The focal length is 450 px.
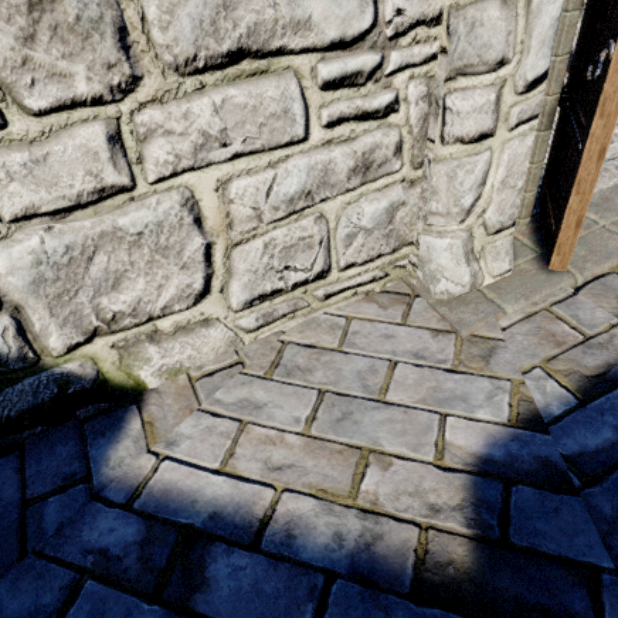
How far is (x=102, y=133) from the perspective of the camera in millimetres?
1699

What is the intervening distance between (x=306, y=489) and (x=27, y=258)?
143 cm

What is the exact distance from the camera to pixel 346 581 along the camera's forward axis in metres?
1.54

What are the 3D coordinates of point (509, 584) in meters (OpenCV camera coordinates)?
(0.71, 0.97, 1.48)

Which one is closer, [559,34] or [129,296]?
[129,296]

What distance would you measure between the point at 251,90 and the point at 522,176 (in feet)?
4.67

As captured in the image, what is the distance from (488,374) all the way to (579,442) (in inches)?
19.3

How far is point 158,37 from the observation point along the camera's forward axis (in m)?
1.62

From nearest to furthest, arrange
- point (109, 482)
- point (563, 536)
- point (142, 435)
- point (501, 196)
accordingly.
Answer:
point (563, 536)
point (109, 482)
point (142, 435)
point (501, 196)

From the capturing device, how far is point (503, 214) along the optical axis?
245 centimetres

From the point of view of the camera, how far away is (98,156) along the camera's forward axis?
1.73 meters

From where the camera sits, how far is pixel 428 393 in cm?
213

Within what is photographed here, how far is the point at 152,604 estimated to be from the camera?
1.59 m

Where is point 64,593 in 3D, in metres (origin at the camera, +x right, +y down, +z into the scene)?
(-0.92, 1.08, 1.68)

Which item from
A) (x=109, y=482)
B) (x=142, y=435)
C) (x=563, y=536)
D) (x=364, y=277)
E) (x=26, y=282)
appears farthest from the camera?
(x=364, y=277)

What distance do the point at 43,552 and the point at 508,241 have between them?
272cm

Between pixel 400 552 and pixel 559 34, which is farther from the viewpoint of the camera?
pixel 559 34

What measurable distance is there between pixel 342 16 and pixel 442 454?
180 centimetres

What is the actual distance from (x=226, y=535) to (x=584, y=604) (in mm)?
1313

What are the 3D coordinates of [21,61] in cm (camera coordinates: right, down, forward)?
(-87, -74, 151)

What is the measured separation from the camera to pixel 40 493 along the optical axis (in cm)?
204

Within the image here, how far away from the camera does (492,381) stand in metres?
2.12
